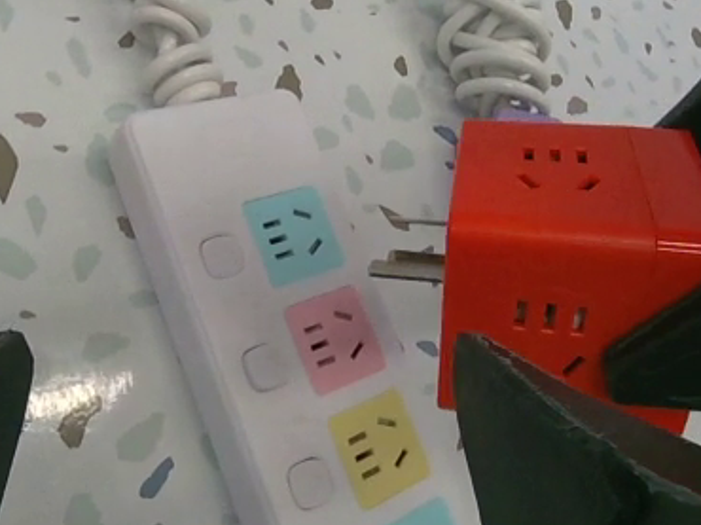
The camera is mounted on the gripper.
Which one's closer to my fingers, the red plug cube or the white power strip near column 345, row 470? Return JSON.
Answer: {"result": "red plug cube"}
